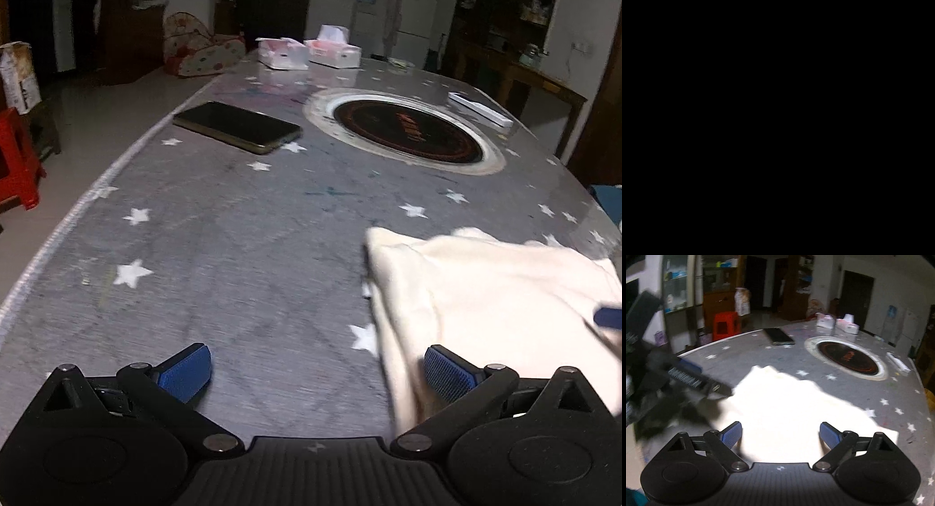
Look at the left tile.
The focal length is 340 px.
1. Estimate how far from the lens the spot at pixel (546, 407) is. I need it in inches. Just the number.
2.4
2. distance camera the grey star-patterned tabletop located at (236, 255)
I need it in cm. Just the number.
21.9
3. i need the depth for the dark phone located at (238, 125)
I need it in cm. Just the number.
36.1
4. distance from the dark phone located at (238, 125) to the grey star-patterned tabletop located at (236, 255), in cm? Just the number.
20.9
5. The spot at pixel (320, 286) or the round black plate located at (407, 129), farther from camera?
round black plate located at (407, 129)
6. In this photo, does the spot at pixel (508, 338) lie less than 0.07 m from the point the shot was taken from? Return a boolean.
False
